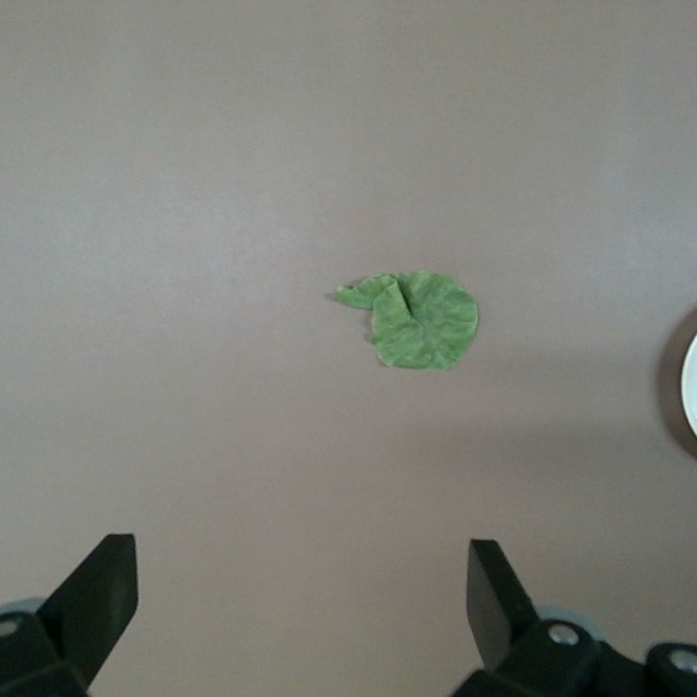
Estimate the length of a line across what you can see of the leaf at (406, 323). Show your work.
True span ≈ 9.8 cm
Endpoints: (406, 273), (406, 366)
Span in pixels = 366 - 273 = 93 px
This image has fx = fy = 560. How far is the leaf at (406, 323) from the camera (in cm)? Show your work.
Distance = focal length · true span / span in pixels = 560 · 9.8 / 93 = 59.0 cm
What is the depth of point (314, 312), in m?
0.60
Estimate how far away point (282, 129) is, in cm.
58.8
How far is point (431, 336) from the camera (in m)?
0.60
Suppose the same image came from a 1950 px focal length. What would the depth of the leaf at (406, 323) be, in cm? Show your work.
Distance = focal length · true span / span in pixels = 1950 · 9.8 / 93 = 205.5 cm
